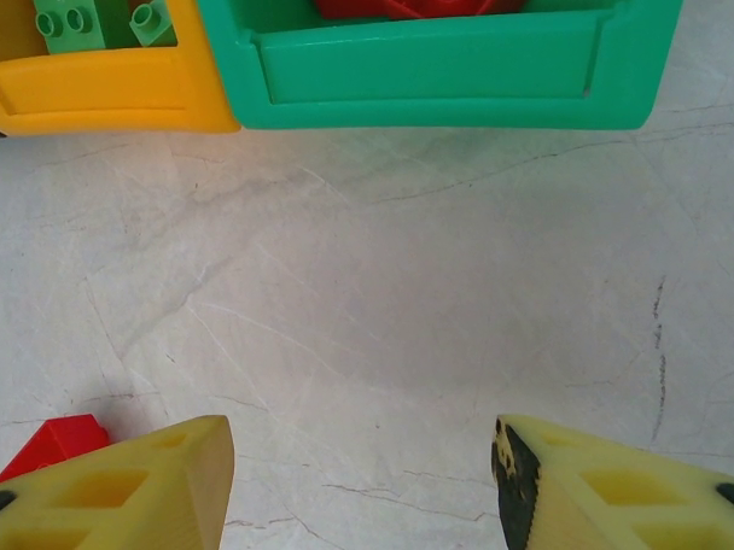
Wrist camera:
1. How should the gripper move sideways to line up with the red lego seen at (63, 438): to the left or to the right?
left
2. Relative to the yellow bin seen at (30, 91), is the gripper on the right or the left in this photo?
right
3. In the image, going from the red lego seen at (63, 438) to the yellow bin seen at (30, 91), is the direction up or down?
up
